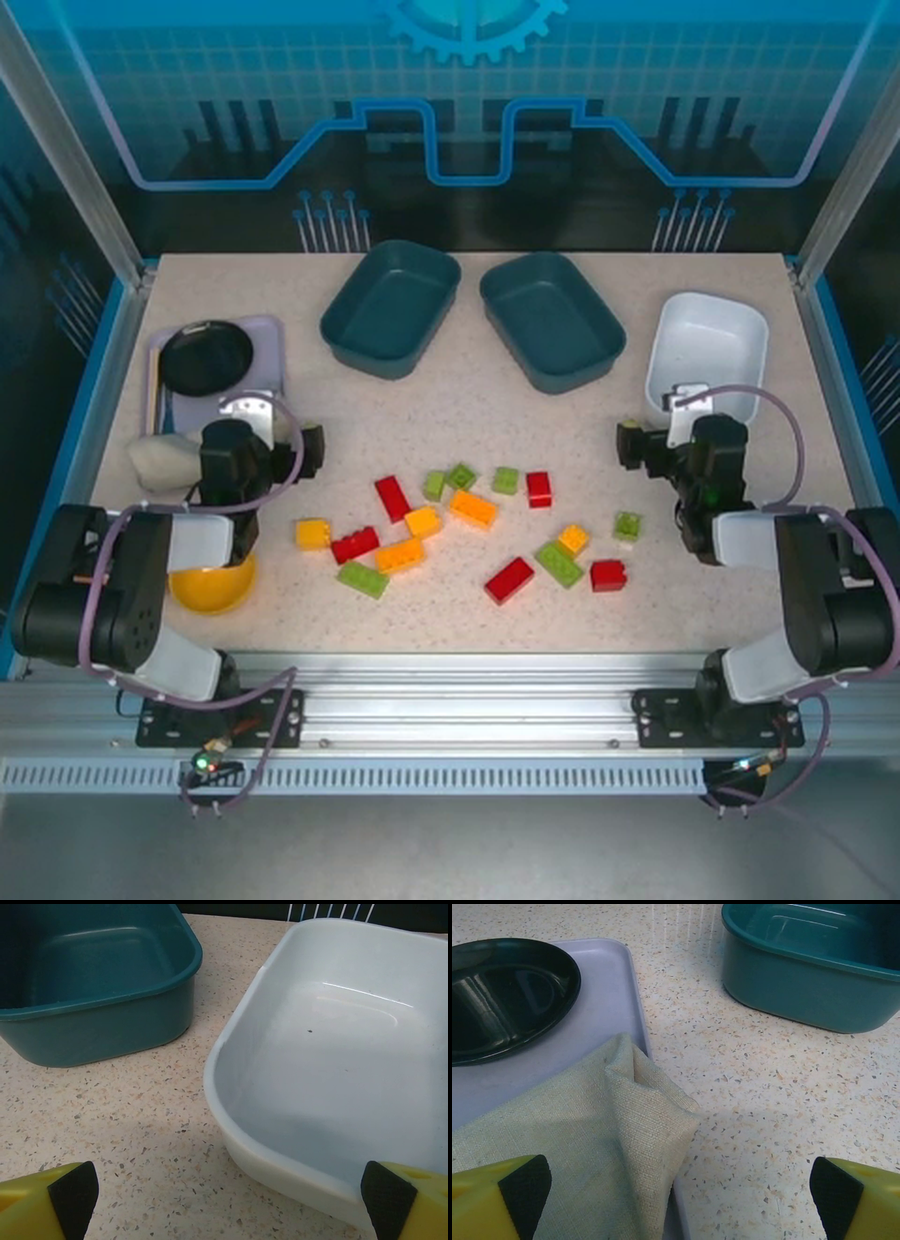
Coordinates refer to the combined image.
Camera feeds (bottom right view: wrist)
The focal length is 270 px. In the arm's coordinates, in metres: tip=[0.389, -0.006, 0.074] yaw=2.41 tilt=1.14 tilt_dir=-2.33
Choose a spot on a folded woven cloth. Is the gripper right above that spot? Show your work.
Folded woven cloth: pixel (592, 1135)
Spot straight below the gripper: (674, 1206)
Error right in the picture ≈ -0.043 m
Error up in the picture ≈ 0.030 m
Picture right, in the arm's axes = (cos(yaw), sin(yaw)) = (cos(2.41), sin(2.41)) = (-0.744, 0.668)
Picture up, in the arm's axes = (-sin(yaw), cos(yaw)) = (-0.668, -0.744)
Move = error right × picture right + error up × picture up = -0.043 × (-0.744, 0.668) + 0.030 × (-0.668, -0.744) = (0.012, -0.051) m
Goal = tip + move = (0.389, -0.006) + (0.012, -0.051) = (0.401, -0.057) m
Length of the move = √(0.012² + (-0.051)²) = 0.052 m
Lined up (within 0.02 m)? 0.052 ≥ 0.02, so no
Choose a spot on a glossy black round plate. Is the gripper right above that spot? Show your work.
Glossy black round plate: pixel (500, 995)
Spot straight below the gripper: (674, 1206)
Error right in the picture ≈ -0.146 m
Error up in the picture ≈ 0.155 m
Picture right, in the arm's axes = (cos(yaw), sin(yaw)) = (cos(2.41), sin(2.41)) = (-0.744, 0.668)
Picture up, in the arm's axes = (-sin(yaw), cos(yaw)) = (-0.668, -0.744)
Move = error right × picture right + error up × picture up = -0.146 × (-0.744, 0.668) + 0.155 × (-0.668, -0.744) = (0.005, -0.213) m
Goal = tip + move = (0.389, -0.006) + (0.005, -0.213) = (0.394, -0.219) m
Length of the move = √(0.005² + (-0.213)²) = 0.213 m
Lined up (within 0.02 m)? 0.213 ≥ 0.02, so no
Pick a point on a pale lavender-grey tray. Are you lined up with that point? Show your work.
Pale lavender-grey tray: pixel (602, 988)
Spot straight below the gripper: (674, 1206)
Error right in the picture ≈ -0.068 m
Error up in the picture ≈ 0.179 m
Picture right, in the arm's axes = (cos(yaw), sin(yaw)) = (cos(2.41), sin(2.41)) = (-0.744, 0.668)
Picture up, in the arm's axes = (-sin(yaw), cos(yaw)) = (-0.668, -0.744)
Move = error right × picture right + error up × picture up = -0.068 × (-0.744, 0.668) + 0.179 × (-0.668, -0.744) = (-0.069, -0.179) m
Goal = tip + move = (0.389, -0.006) + (-0.069, -0.179) = (0.320, -0.185) m
Length of the move = √((-0.069)² + (-0.179)²) = 0.192 m
Lined up (within 0.02 m)? 0.192 ≥ 0.02, so no
